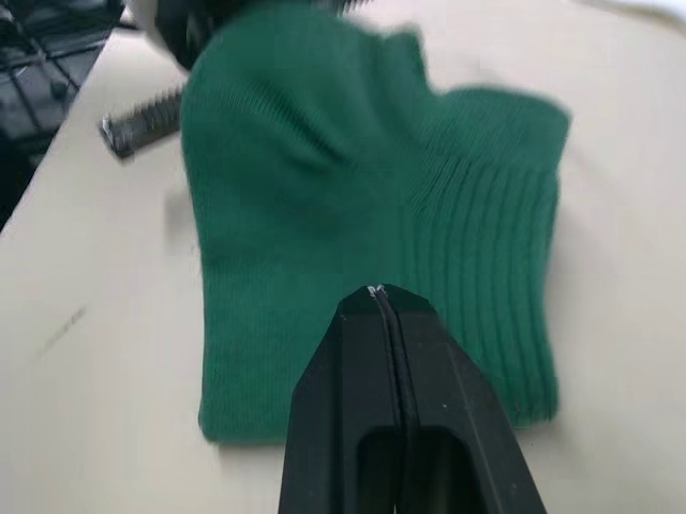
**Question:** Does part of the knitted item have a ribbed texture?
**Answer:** Yes, one side of it has clear vertical ribbing.

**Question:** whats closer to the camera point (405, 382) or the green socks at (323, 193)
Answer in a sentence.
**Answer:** Point (405, 382) is closer.

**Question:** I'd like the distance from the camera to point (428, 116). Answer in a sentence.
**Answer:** I'd estimate 5.6 inches.

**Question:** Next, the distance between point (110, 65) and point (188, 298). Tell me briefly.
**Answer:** approx 8.5 inches

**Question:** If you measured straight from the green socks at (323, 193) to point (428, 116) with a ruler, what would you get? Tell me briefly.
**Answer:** Somewhere around 1.9 inches.

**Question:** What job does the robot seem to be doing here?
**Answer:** It seems to be handling or folding green socks.

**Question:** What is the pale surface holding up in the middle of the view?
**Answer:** A folded green knit item, on the table

